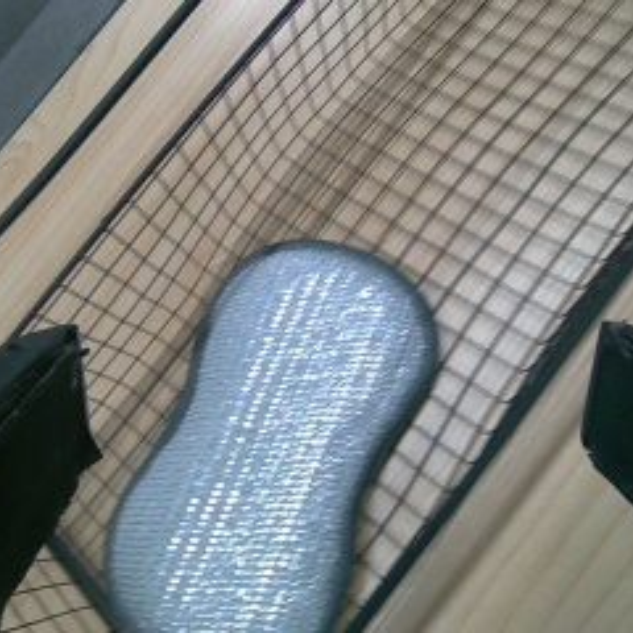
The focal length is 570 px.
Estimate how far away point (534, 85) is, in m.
0.250
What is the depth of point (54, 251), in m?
0.311
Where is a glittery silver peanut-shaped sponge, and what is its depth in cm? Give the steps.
Pixel: (275, 436)
Opposite edges: (175, 415), (363, 491)
Size in pixels = sqrt((363 - 175)**2 + (491 - 415)**2) = 203 px
Actual size ~ 8.2 cm
Distance from the camera = focal length * actual size / size in pixels = 570 * 8.2 / 203 = 23.0 cm
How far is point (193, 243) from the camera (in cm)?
28.3
